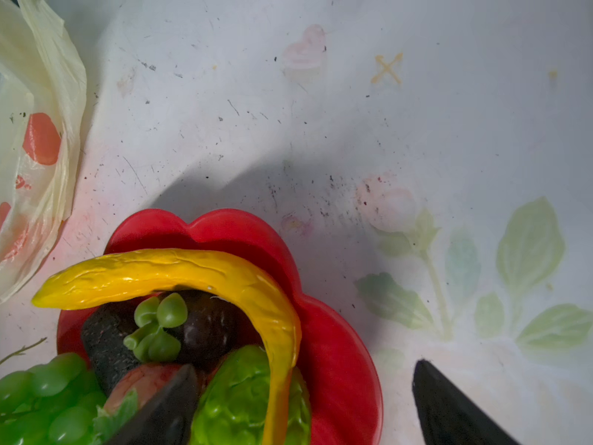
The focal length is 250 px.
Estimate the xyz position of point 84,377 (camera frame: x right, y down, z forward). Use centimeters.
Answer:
(-14.7, 10.0, 17.1)

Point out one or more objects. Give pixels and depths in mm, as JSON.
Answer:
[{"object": "dark avocado", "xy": [106, 339], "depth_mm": 177}]

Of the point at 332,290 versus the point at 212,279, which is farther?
the point at 332,290

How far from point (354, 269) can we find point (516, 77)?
0.151m

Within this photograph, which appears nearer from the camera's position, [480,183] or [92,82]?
[480,183]

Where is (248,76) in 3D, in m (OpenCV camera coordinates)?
(-0.042, -0.118, 0.221)

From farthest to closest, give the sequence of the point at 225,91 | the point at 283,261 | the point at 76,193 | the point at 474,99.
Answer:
the point at 76,193 → the point at 225,91 → the point at 474,99 → the point at 283,261

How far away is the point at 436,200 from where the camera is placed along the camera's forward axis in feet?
0.540

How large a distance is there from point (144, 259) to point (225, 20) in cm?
21.0

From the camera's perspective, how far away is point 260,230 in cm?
14.7

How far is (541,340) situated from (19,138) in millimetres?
445

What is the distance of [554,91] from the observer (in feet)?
0.490

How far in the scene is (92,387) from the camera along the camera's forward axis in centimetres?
17.2

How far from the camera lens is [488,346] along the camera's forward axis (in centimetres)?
14.7

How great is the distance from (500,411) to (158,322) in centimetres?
21.3

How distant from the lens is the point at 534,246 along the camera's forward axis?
0.145m

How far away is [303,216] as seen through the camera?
194 mm

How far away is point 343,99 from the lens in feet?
0.628
